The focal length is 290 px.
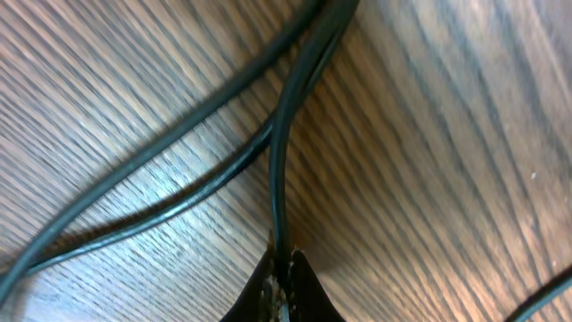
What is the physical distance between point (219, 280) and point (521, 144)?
3.98 inches

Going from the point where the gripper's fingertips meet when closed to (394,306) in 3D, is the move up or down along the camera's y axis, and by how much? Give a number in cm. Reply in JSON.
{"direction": "down", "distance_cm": 1.9}

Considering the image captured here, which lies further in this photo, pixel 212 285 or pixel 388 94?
pixel 212 285

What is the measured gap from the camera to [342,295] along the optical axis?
0.338 feet

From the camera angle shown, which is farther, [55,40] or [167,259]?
[167,259]

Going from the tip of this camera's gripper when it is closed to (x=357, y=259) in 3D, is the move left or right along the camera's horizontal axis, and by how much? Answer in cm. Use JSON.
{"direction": "right", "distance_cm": 2.4}

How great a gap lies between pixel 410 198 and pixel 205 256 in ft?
0.222

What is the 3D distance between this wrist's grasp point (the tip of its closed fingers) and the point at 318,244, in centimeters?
1.3

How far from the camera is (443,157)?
0.080 metres

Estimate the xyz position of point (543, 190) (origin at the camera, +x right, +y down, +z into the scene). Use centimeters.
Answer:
(7.6, 0.8, 8.4)

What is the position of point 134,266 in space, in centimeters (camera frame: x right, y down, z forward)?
(-5.2, 3.6, 9.8)

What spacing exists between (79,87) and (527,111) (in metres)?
0.115

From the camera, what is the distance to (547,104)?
74 mm

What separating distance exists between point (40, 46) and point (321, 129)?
71 millimetres

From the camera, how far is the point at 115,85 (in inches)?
2.86

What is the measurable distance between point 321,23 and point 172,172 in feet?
0.182

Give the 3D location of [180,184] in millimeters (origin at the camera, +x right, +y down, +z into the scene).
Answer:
(-31, 7, 84)

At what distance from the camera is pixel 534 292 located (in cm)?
10.2

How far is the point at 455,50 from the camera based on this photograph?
6.9 centimetres

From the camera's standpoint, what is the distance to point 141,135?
0.078 m

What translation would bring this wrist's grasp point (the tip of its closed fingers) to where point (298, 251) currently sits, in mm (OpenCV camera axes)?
(5, -6, -6)

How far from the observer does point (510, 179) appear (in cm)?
8.3

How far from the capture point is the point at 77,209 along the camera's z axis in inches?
3.38

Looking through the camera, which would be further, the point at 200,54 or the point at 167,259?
the point at 167,259

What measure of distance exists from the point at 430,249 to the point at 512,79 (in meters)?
0.055
